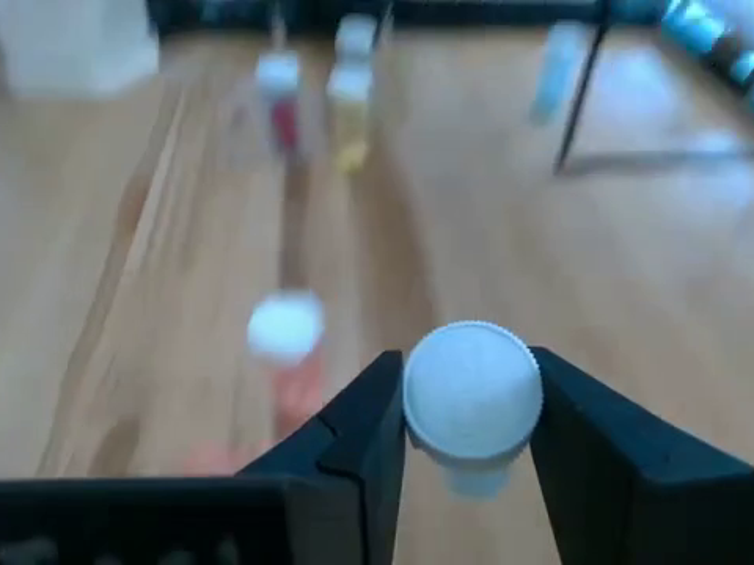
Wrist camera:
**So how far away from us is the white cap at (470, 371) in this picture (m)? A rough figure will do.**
Depth: 0.09 m.

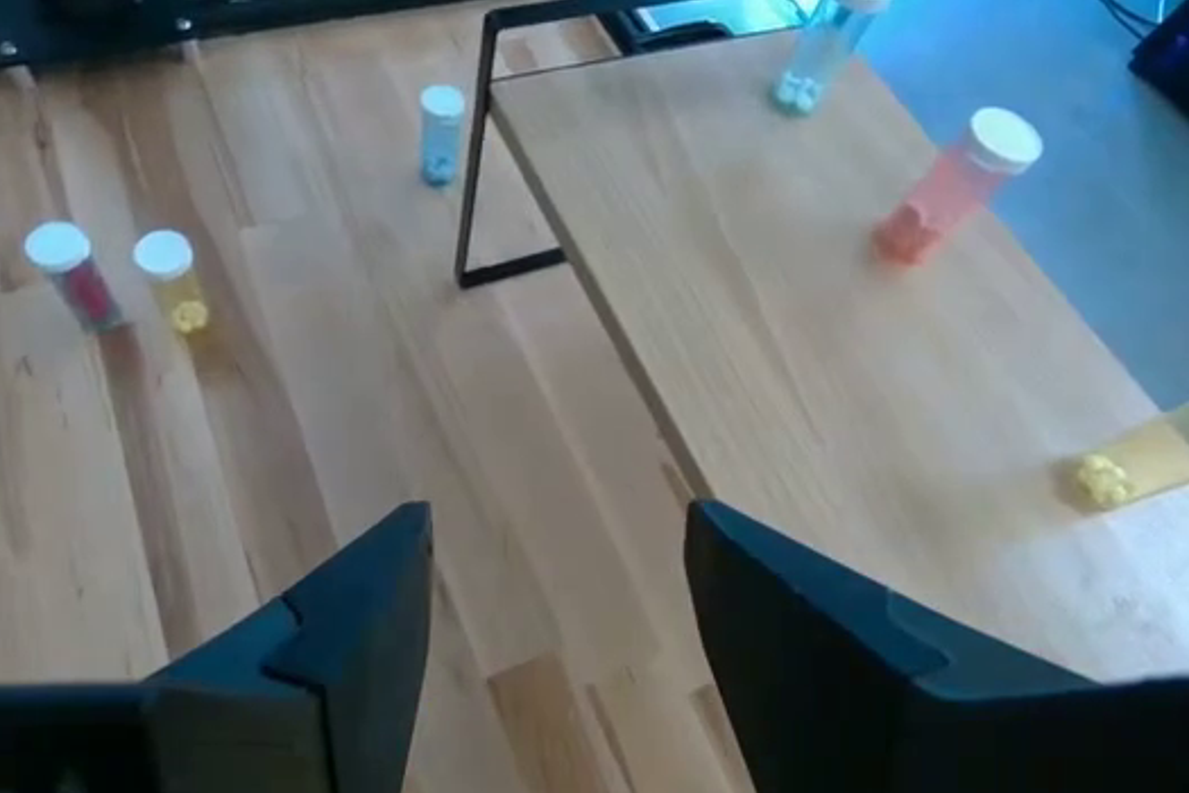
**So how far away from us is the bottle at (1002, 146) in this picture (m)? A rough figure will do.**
Depth: 0.26 m.

